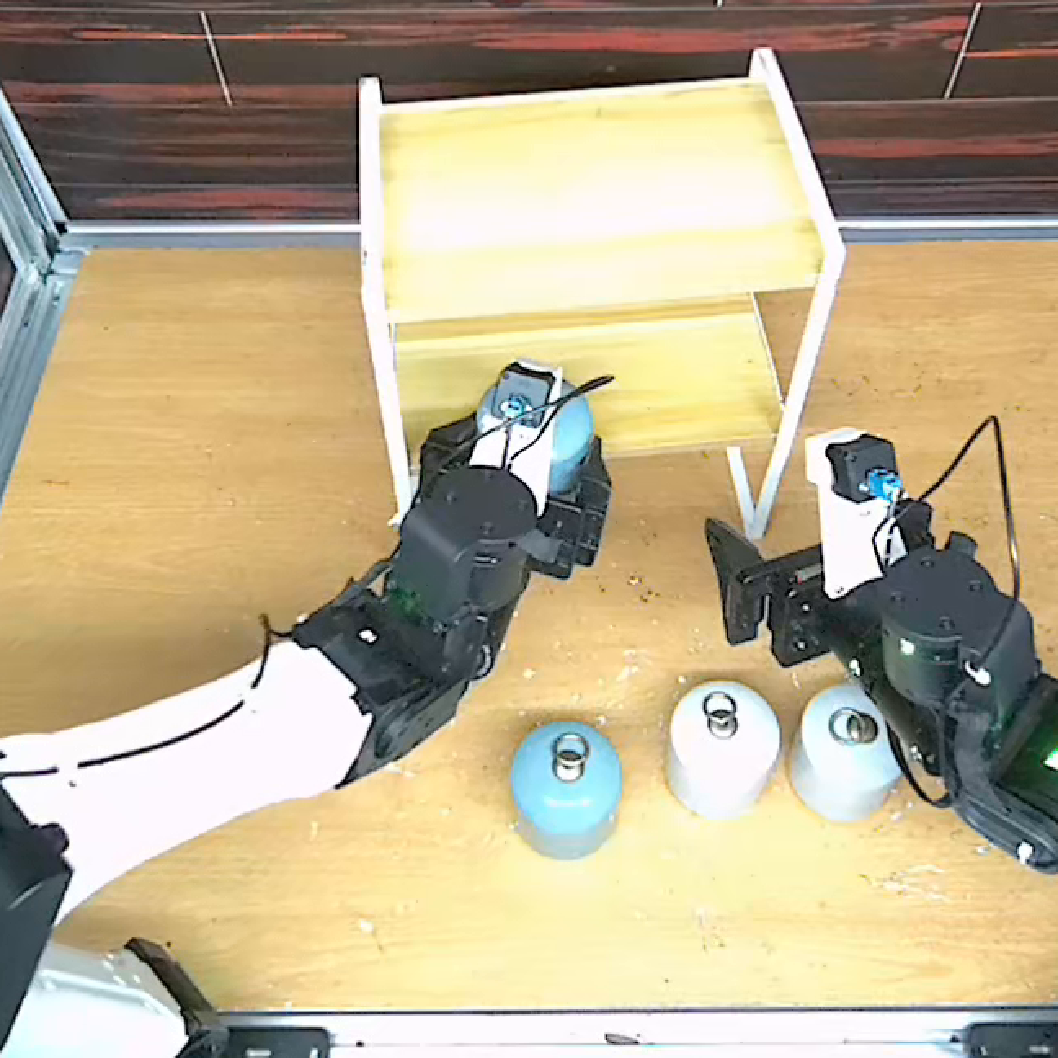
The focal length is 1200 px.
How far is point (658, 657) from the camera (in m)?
0.94
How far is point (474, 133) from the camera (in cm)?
84.1
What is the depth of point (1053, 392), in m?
1.11
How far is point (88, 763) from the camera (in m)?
0.49
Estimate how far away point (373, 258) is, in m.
0.73
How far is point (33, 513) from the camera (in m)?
1.03
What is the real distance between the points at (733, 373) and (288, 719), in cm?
46.6
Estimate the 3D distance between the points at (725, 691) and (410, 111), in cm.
46.2
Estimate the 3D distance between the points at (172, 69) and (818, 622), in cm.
76.2
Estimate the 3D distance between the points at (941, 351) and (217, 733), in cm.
81.6
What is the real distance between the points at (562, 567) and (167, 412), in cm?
50.4
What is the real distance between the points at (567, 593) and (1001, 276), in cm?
55.6
